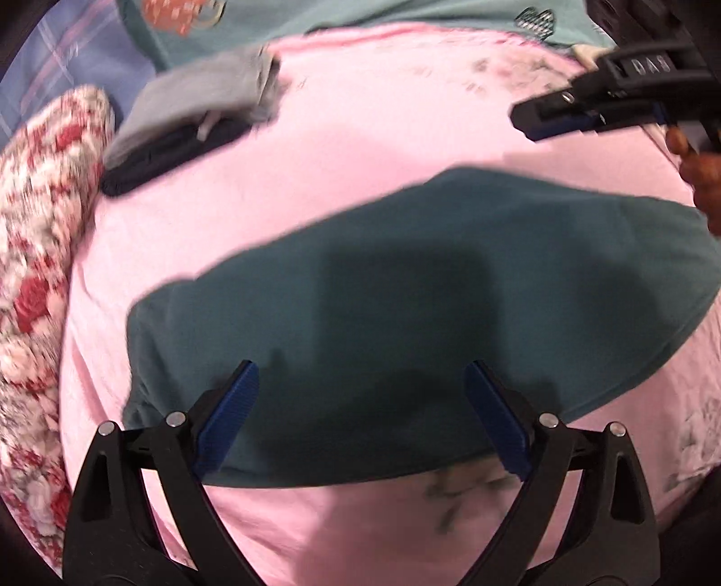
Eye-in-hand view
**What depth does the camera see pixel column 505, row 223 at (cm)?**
15.0

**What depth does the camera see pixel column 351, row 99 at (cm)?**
25.9

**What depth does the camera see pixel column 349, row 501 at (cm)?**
10.8

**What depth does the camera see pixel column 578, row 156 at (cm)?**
19.7

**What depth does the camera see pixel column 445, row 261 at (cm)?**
14.8

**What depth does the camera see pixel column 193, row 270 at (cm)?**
18.7

